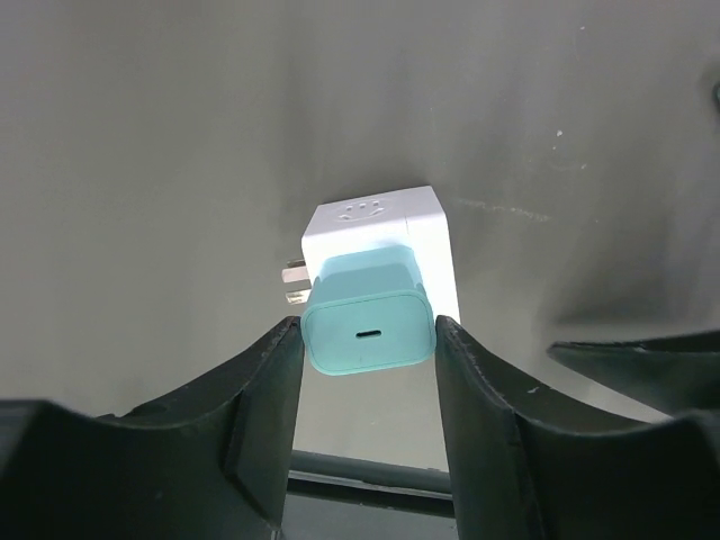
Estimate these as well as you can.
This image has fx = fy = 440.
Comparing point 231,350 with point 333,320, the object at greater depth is point 231,350.
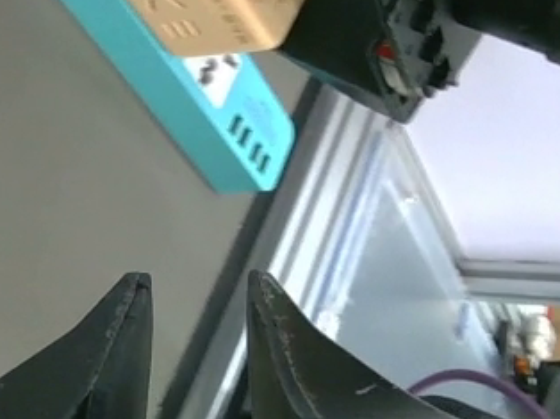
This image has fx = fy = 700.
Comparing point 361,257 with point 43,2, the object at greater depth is point 361,257.
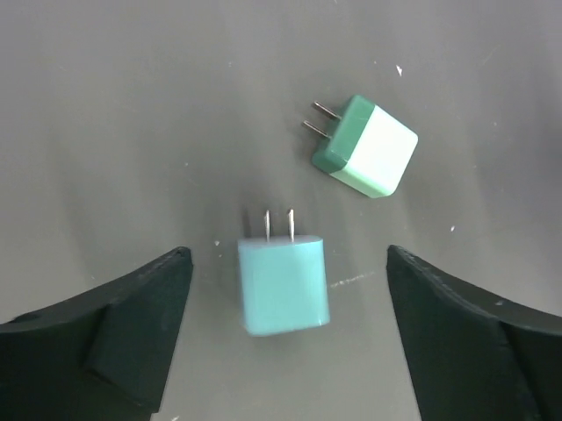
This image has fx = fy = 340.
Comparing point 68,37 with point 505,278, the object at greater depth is point 505,278.
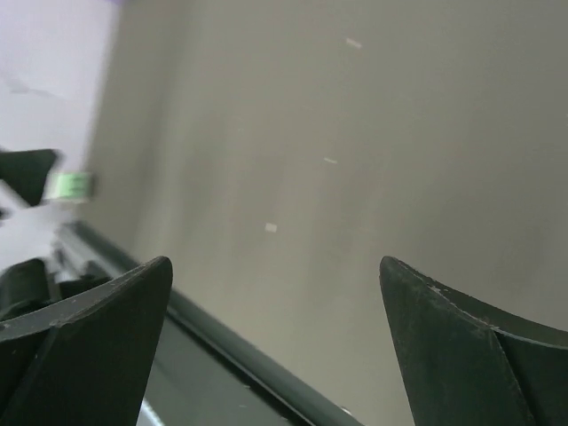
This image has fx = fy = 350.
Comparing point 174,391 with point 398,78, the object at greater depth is point 174,391.
